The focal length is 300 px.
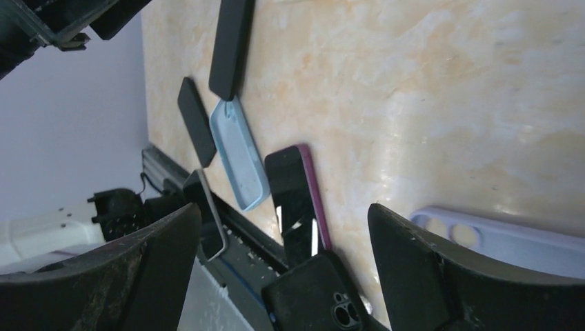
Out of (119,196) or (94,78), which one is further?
(94,78)

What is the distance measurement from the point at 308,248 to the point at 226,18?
0.286 meters

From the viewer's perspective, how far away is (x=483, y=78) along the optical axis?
0.171 meters

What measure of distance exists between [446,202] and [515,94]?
75 mm

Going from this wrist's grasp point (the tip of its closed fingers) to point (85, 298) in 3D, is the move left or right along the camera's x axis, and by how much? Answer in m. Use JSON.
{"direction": "left", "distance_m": 0.041}

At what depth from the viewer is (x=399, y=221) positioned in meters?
0.117

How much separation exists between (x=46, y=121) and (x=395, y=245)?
2.729 ft

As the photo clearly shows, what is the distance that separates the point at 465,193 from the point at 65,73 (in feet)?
2.684

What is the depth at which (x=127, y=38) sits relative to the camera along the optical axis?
715mm

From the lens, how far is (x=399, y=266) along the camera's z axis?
107mm

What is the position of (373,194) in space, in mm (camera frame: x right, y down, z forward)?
(65, 22, 241)

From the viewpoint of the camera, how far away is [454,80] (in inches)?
7.20

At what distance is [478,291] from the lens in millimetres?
64

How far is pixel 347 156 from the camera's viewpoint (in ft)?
0.846

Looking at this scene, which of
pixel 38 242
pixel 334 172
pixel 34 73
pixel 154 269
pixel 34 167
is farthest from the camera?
pixel 34 167

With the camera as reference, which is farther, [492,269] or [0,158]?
[0,158]

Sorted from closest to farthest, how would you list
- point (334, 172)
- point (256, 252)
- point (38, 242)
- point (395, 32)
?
point (395, 32) < point (334, 172) < point (256, 252) < point (38, 242)

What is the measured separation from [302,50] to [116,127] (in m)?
0.671

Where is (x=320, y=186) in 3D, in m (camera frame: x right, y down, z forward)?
(0.027, 0.018, 0.288)

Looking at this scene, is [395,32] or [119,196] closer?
[395,32]

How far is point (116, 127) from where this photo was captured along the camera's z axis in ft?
2.510

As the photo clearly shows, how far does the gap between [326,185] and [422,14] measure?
15.7 centimetres

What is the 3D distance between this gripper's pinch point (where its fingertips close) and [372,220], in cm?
4.3

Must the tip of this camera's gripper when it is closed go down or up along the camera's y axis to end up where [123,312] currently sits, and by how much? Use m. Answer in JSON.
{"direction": "down", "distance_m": 0.018}

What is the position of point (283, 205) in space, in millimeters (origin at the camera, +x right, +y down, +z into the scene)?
(-10, 42, 326)

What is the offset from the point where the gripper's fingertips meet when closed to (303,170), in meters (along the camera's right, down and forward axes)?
(0.015, -0.017, 0.140)

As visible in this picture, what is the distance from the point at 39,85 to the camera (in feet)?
2.117
